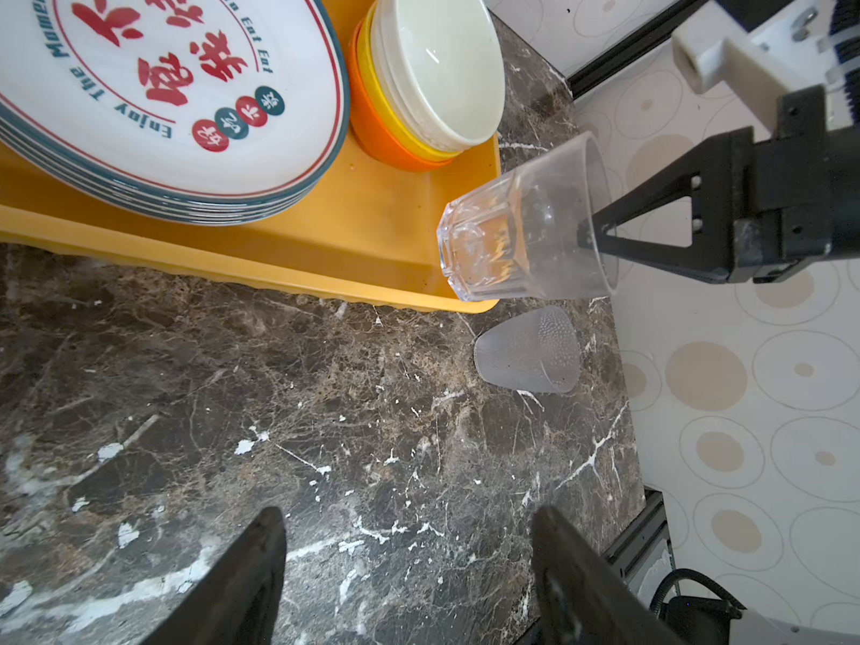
To line up with the yellow bowl near (432, 155), the gripper should sidestep right.
Direction to move the gripper sideways, away from the orange bowl near (375, 137): right.
